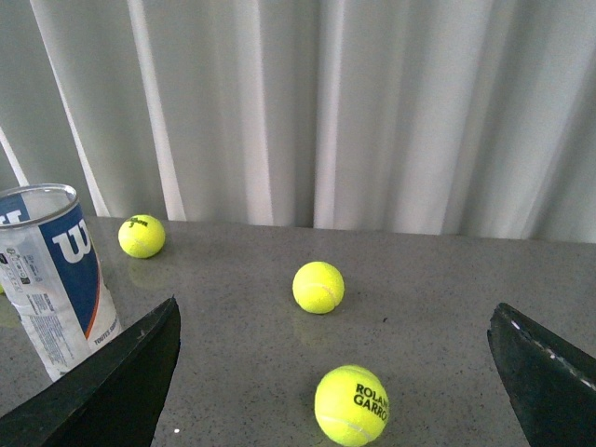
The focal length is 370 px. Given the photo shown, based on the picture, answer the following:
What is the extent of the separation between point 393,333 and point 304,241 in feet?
0.82

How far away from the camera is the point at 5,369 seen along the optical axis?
0.42 meters

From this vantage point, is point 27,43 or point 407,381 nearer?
point 407,381

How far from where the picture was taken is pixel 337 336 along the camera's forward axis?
0.46 metres

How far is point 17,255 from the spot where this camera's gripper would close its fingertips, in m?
0.27

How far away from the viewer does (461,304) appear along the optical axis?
51.8 cm

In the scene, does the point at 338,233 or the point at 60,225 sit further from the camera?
the point at 338,233

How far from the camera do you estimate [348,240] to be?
66.9 centimetres

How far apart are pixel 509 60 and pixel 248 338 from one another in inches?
21.80

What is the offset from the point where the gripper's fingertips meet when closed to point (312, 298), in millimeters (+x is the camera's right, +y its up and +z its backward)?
(10, -67, -370)

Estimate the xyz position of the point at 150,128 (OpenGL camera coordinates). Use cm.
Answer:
(-26.0, 17.4, -64.9)

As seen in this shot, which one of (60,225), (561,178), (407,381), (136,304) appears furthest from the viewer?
(561,178)

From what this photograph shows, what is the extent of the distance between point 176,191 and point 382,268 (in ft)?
1.28

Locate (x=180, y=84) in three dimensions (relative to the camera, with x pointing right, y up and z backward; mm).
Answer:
(-187, 227, -583)

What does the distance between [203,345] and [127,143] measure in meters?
0.42

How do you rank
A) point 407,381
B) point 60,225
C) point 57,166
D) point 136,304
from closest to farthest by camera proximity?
point 60,225, point 407,381, point 136,304, point 57,166

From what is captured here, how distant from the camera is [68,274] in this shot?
0.979 feet

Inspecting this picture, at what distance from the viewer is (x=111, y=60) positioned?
591mm

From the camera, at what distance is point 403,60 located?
1.819ft

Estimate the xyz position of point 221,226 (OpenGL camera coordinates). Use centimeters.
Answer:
(-14.8, 0.2, -71.2)

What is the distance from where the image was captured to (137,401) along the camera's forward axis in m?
0.08

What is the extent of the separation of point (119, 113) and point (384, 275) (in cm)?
52.5

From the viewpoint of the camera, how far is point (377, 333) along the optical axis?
469mm

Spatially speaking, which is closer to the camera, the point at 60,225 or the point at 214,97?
the point at 60,225

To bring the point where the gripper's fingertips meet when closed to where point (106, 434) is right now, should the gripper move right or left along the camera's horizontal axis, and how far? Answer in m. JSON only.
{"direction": "left", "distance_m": 0.044}

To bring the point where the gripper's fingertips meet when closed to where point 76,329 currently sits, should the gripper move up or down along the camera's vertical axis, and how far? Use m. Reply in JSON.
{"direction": "down", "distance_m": 0.066}

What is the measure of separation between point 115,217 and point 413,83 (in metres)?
0.60
